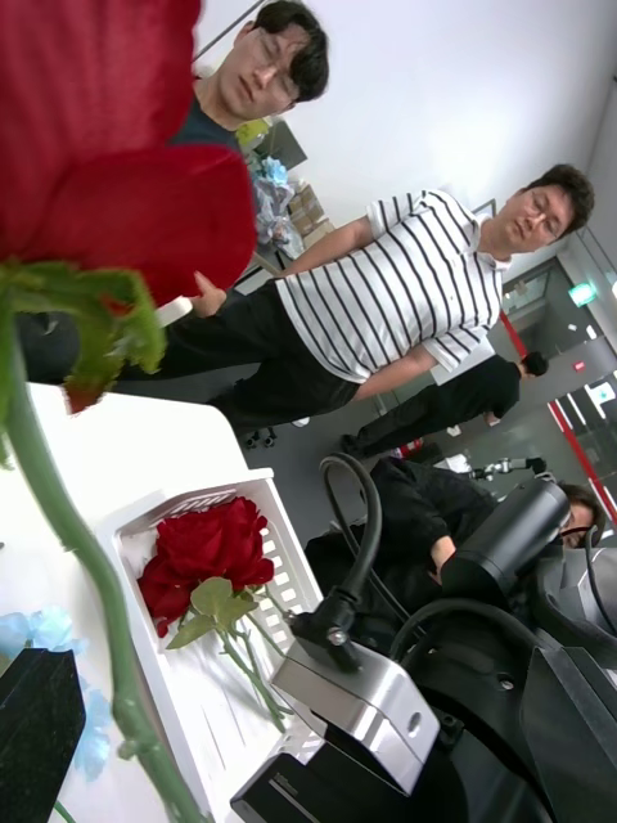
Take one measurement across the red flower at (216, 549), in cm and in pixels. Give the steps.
Real span ≈ 16.1 cm
Endpoints: (141, 589), (265, 525)
Span in the image = √((265 − 141)² + (589 − 525)²) = 140 px
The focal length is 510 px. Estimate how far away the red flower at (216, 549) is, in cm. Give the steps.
Distance = focal length × real span ÷ span in the image = 510 × 16.1 ÷ 140 = 58.6 cm
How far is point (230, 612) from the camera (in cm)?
57.0
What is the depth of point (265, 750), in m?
0.63
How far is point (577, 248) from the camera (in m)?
4.95
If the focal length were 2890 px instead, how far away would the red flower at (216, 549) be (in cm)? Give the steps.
Distance = focal length × real span ÷ span in the image = 2890 × 16.1 ÷ 140 = 332.4 cm
